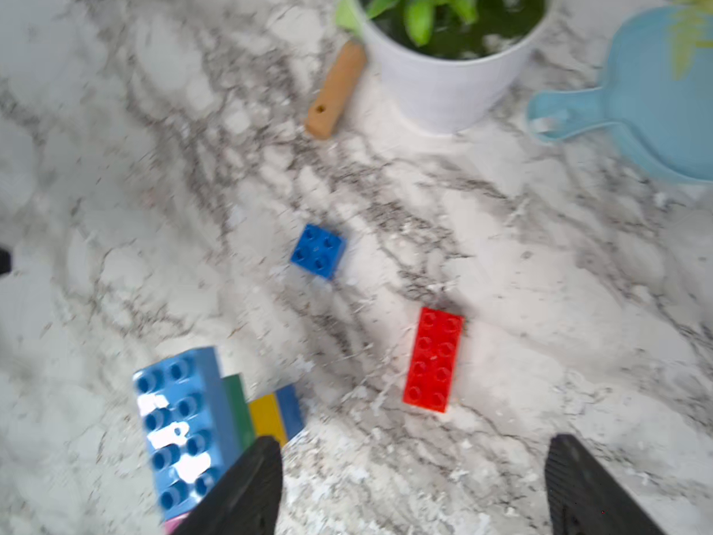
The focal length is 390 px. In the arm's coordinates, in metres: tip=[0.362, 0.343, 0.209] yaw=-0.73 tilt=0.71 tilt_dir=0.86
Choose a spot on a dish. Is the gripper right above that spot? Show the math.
Dish: at (686, 124)
Spot straight below the gripper: (408, 385)
Offset right in the picture: about 0.224 m
Offset up in the picture: about 0.189 m
Picture right, in the arm's axes = (cos(yaw), sin(yaw)) = (cos(-0.73), sin(-0.73)) = (0.745, -0.667)
Picture up, in the arm's axes = (-sin(yaw), cos(yaw)) = (0.667, 0.745)
Move = offset right * picture right + offset up * picture up = 0.224 * (0.745, -0.667) + 0.189 * (0.667, 0.745) = (0.293, -0.009) m
New position = tip + move = (0.362, 0.343) + (0.293, -0.009) = (0.655, 0.334) m
Length of the move = sqrt(0.293^2 + (-0.009)^2) = 0.293 m
Lined up (within 0.02 m)? 0.293 >= 0.02, so no
